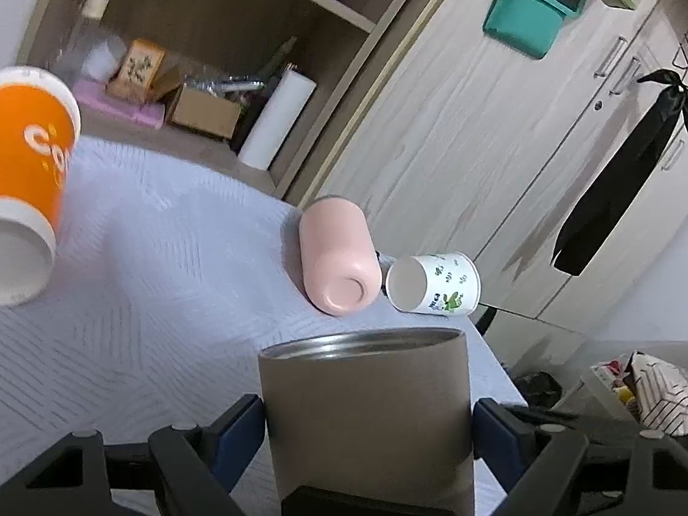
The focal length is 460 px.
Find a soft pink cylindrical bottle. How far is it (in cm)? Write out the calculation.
Pixel: (336, 257)
Edges: (300, 265), (374, 245)
Apparent size = √((374 - 300)² + (265 - 245)²) = 77 px
Actual size ≈ 5.8 cm
Distance = focal length × actual size / apparent size = 460 × 5.8 / 77 = 34.6 cm
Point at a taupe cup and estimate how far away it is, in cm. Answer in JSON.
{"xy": [365, 410], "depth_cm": 11.8}
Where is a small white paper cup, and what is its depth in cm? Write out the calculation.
Pixel: (432, 285)
Edges: (429, 254), (431, 315)
Apparent size = √((431 - 429)² + (315 - 254)²) = 61 px
Actual size ≈ 5.7 cm
Distance = focal length × actual size / apparent size = 460 × 5.7 / 61 = 43.0 cm
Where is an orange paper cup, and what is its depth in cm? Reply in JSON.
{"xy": [12, 190], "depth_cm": 15.5}
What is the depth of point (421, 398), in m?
0.120
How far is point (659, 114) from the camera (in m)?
0.678
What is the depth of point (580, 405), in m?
1.010
